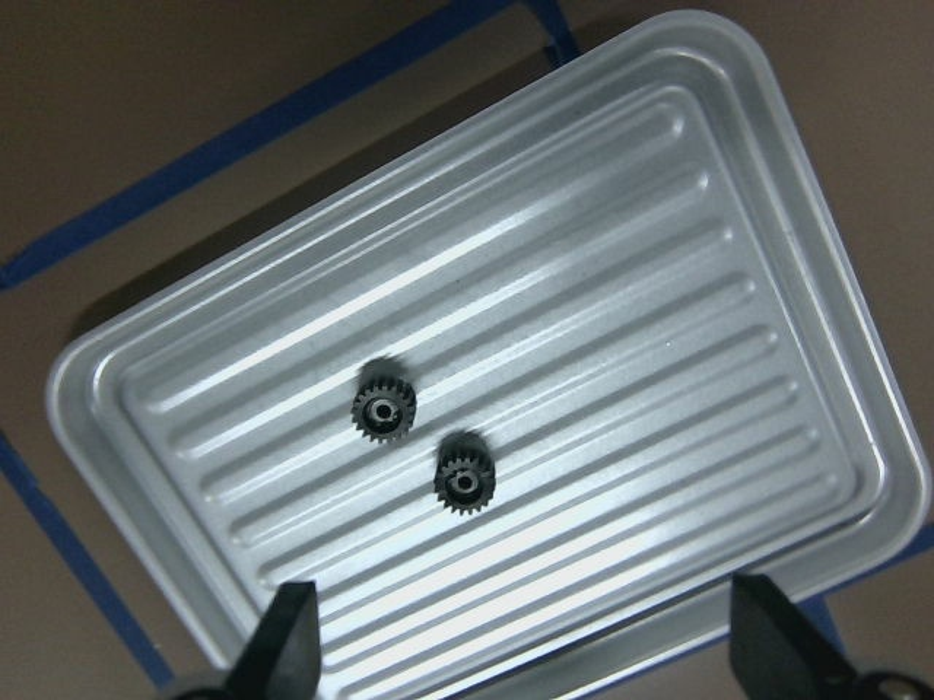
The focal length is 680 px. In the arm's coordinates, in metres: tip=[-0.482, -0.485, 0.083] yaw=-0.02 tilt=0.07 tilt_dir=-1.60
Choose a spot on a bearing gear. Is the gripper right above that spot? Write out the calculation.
Bearing gear: at (384, 404)
Where the gripper would land: (503, 467)
Offset right in the image ≈ -0.041 m
Offset up in the image ≈ 0.026 m
Image right, in the arm's axes = (cos(yaw), sin(yaw)) = (cos(-0.02), sin(-0.02)) = (1.000, -0.020)
Image up, in the arm's axes = (-sin(yaw), cos(yaw)) = (0.020, 1.000)
Move = offset right × image right + offset up × image up = -0.041 × (1.000, -0.020) + 0.026 × (0.020, 1.000) = (-0.040, 0.027) m
Target = tip + move = (-0.482, -0.485) + (-0.040, 0.027) = (-0.522, -0.458) m
Length of the move = √((-0.040)² + 0.027²) = 0.048 m
Lined up (within 0.02 m)? 0.048 ≥ 0.02, so no
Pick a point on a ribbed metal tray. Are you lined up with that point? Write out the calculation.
Ribbed metal tray: at (604, 273)
Where the gripper would land: (503, 467)
Offset right in the image ≈ 0.035 m
Offset up in the image ≈ 0.070 m
Image right, in the arm's axes = (cos(yaw), sin(yaw)) = (cos(-0.02), sin(-0.02)) = (1.000, -0.020)
Image up, in the arm's axes = (-sin(yaw), cos(yaw)) = (0.020, 1.000)
Move = offset right × image right + offset up × image up = 0.035 × (1.000, -0.020) + 0.070 × (0.020, 1.000) = (0.036, 0.069) m
Target = tip + move = (-0.482, -0.485) + (0.036, 0.069) = (-0.446, -0.416) m
Length of the move = √(0.036² + 0.069²) = 0.078 m
Lined up (within 0.02 m)? 0.078 ≥ 0.02, so no
